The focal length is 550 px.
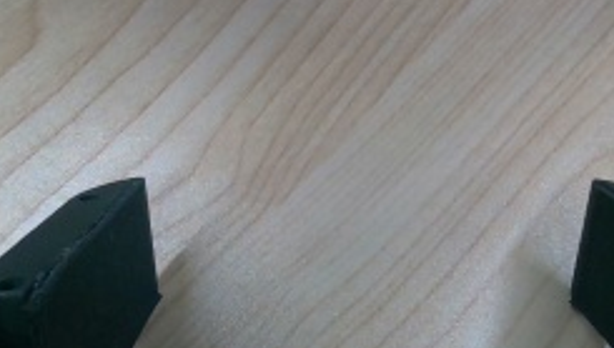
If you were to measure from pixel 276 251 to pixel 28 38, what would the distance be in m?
0.082

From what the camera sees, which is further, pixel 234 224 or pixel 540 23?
pixel 540 23

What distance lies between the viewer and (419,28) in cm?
13.3

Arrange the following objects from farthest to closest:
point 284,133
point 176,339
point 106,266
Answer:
point 284,133 > point 176,339 > point 106,266

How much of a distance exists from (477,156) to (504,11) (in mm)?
44

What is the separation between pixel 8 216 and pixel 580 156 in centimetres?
12.0

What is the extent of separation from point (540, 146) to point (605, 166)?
0.014 meters

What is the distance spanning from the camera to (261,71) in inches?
5.03

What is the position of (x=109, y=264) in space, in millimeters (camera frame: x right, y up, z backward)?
(-28, -13, -77)

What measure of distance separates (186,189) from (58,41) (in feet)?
0.173

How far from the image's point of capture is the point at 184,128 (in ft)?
0.396

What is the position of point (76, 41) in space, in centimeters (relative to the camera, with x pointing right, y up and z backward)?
(-5.5, 3.2, -13.3)

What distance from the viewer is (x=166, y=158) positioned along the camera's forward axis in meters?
0.117

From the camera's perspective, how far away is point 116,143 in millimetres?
119

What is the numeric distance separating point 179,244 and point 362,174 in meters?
0.040

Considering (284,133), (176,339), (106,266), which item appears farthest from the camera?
(284,133)

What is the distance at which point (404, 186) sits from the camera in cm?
11.3

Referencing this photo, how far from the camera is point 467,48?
13.0cm

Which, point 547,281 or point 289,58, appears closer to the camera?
point 547,281

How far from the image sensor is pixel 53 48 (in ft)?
0.434

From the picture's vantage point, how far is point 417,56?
12.9 cm

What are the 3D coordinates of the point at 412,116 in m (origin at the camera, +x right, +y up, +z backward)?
(0.023, 0.013, -0.121)

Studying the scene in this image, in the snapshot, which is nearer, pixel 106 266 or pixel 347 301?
pixel 106 266
